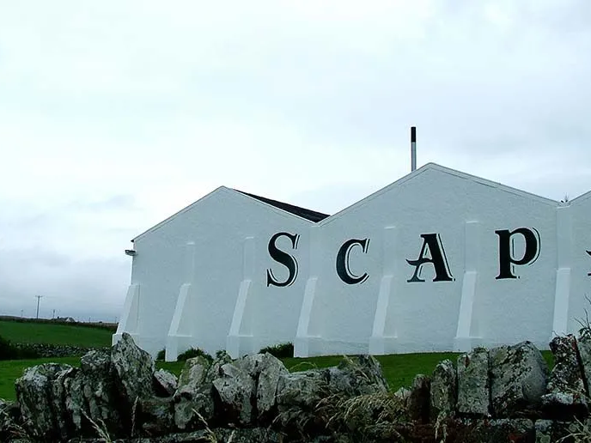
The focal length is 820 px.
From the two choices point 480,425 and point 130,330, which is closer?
point 480,425

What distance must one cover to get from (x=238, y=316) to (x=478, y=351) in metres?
23.6

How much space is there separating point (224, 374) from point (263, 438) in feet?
2.89

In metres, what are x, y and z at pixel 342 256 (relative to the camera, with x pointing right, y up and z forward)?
(1.69, -1.26, 29.81)

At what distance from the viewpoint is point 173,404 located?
903cm

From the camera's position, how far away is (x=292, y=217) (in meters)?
31.3

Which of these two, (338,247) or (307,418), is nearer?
(307,418)

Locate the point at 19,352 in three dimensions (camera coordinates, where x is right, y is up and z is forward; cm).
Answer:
(-1366, -648, 4005)

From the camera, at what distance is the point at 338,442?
26.5ft

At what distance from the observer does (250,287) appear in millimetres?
31578

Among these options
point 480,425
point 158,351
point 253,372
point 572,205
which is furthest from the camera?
point 158,351

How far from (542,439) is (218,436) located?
328cm

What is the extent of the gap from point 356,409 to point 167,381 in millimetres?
2603

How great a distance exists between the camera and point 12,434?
9.62m

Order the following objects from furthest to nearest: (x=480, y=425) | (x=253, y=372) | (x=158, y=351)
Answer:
1. (x=158, y=351)
2. (x=253, y=372)
3. (x=480, y=425)

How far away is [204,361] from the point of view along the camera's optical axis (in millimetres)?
9703

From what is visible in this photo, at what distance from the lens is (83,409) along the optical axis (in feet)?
30.3

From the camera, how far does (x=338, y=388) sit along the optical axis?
858 centimetres

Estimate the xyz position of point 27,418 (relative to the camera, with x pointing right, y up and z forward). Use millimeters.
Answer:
(-3150, -2315, 9508)

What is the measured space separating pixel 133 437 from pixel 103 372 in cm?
84

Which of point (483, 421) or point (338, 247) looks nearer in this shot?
point (483, 421)

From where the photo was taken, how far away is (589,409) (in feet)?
23.9

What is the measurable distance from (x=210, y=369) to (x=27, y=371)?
231 cm
